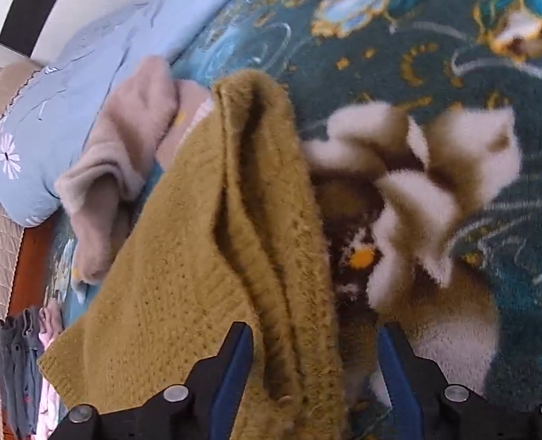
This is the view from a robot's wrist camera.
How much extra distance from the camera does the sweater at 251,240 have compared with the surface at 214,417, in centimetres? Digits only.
8.7

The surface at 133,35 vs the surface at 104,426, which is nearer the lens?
surface at 104,426

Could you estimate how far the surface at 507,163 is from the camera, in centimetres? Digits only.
10.3

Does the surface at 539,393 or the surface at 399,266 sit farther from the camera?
surface at 399,266

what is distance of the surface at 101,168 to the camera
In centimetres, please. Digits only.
31.9

